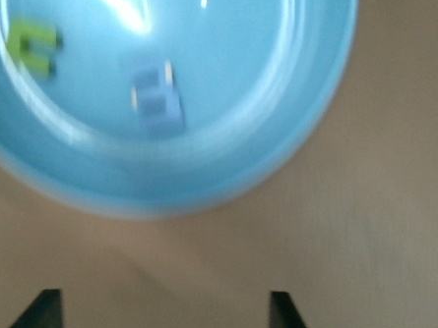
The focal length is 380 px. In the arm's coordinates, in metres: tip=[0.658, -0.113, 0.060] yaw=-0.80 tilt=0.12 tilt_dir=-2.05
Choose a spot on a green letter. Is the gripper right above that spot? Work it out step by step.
Green letter: at (16, 41)
Going straight down, the gripper lands at: (168, 254)
Gap right in the picture ≈ -0.072 m
Gap up in the picture ≈ 0.121 m
Picture right, in the arm's axes = (cos(yaw), sin(yaw)) = (cos(-0.80), sin(-0.80)) = (0.697, -0.717)
Picture up, in the arm's axes = (-sin(yaw), cos(yaw)) = (0.717, 0.697)
Move = gap right · picture right + gap up · picture up = -0.072 · (0.697, -0.717) + 0.121 · (0.717, 0.697) = (0.037, 0.136) m
New position = tip + move = (0.658, -0.113) + (0.037, 0.136) = (0.695, 0.023) m
Distance to move = √(0.037² + 0.136²) = 0.141 m
Lined up (within 0.02 m)? 0.141 ≥ 0.02, so no
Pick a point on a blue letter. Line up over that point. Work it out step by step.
Blue letter: at (156, 97)
Going straight down, the gripper lands at: (168, 254)
Gap right in the picture ≈ -0.003 m
Gap up in the picture ≈ 0.092 m
Picture right, in the arm's axes = (cos(yaw), sin(yaw)) = (cos(-0.80), sin(-0.80)) = (0.697, -0.717)
Picture up, in the arm's axes = (-sin(yaw), cos(yaw)) = (0.717, 0.697)
Move = gap right · picture right + gap up · picture up = -0.003 · (0.697, -0.717) + 0.092 · (0.717, 0.697) = (0.064, 0.066) m
New position = tip + move = (0.658, -0.113) + (0.064, 0.066) = (0.722, -0.047) m
Distance to move = √(0.064² + 0.066²) = 0.092 m
Lined up before the move (within 0.02 m)? 0.092 ≥ 0.02, so no
